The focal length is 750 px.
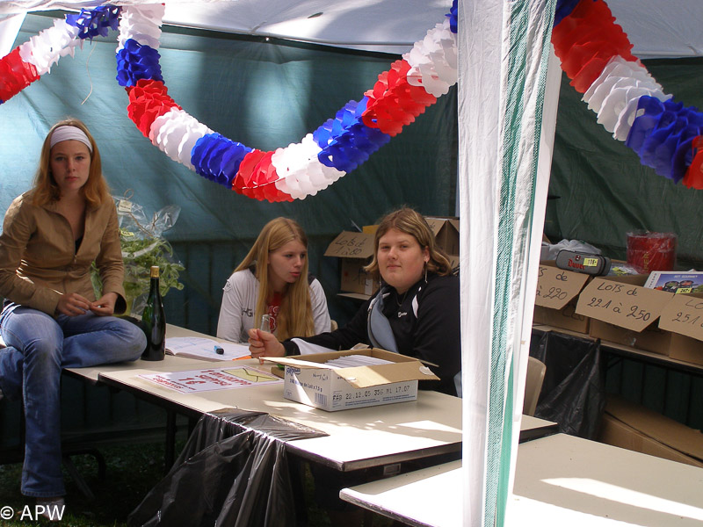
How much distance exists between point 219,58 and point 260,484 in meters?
3.27

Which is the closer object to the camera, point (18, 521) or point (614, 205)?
point (18, 521)

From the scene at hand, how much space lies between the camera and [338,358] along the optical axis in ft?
7.72

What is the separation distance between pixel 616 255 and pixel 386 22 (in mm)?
1913

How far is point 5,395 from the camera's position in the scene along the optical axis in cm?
290

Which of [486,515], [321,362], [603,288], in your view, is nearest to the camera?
[486,515]

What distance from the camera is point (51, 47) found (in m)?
3.41

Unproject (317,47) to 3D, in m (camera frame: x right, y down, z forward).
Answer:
(-0.22, -1.38, 4.79)

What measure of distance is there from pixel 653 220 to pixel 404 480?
3.21 meters

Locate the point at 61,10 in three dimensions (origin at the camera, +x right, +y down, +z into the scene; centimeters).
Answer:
(-151, -131, 388)

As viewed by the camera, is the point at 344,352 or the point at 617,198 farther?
the point at 617,198

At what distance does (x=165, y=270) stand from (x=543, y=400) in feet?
6.49

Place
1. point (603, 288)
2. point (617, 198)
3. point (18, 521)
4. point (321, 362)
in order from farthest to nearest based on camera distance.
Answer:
point (617, 198) → point (603, 288) → point (18, 521) → point (321, 362)

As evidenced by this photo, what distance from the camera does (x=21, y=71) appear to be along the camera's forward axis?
3.42 m

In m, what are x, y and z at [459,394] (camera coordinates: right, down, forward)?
(0.37, 0.45, 2.57)

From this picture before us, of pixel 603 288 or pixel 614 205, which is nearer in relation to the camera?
pixel 603 288

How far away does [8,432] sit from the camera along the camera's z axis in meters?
3.92

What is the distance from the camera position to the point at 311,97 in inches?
189

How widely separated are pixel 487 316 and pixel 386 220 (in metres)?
1.59

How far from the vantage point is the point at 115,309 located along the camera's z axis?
10.7ft

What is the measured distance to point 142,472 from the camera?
12.5ft

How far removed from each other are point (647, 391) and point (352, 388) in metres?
2.95

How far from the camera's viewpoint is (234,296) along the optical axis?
349cm
